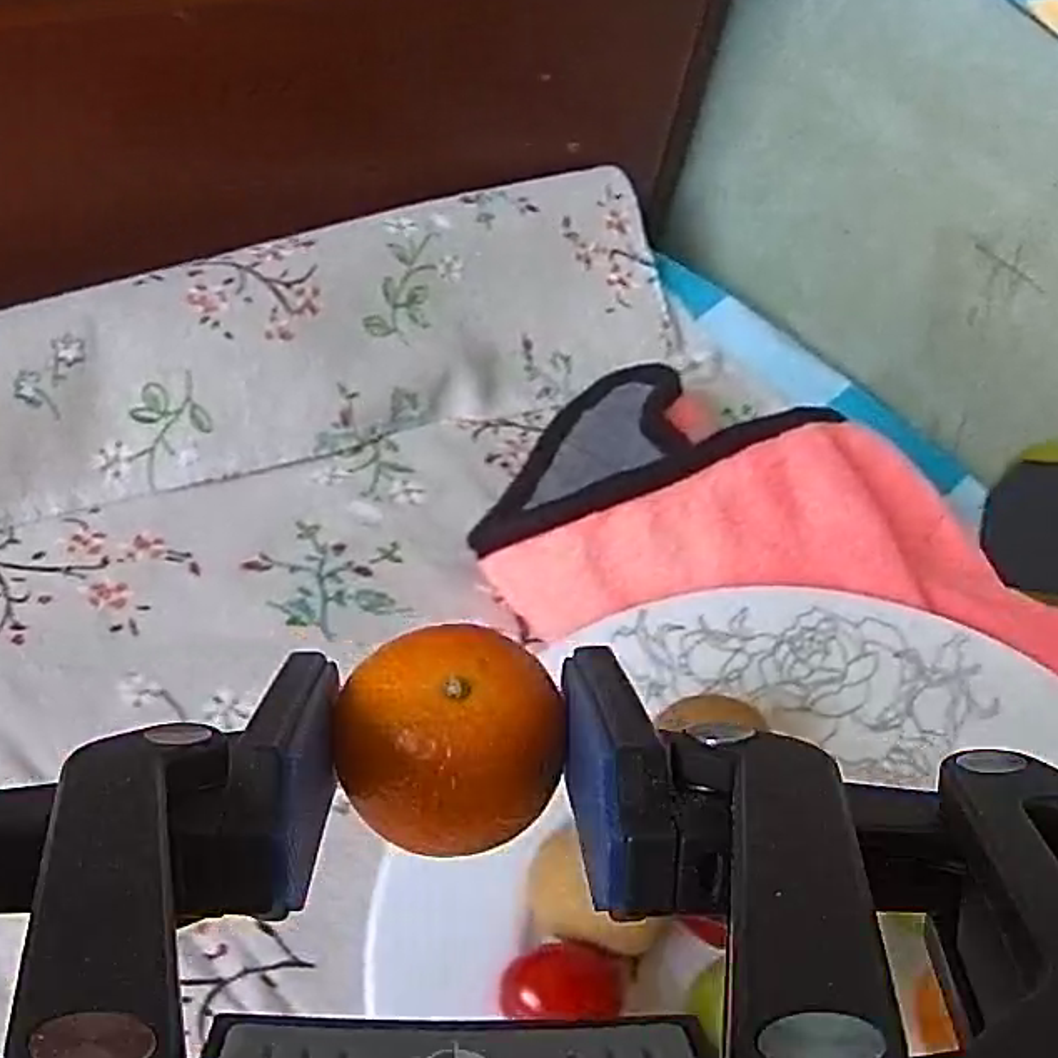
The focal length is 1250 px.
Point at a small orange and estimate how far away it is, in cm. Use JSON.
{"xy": [444, 738], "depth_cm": 12.8}
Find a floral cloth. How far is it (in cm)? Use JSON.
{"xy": [0, 541], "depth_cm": 31.0}
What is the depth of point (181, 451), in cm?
34.0
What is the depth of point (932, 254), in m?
0.423
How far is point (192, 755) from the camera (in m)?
0.105
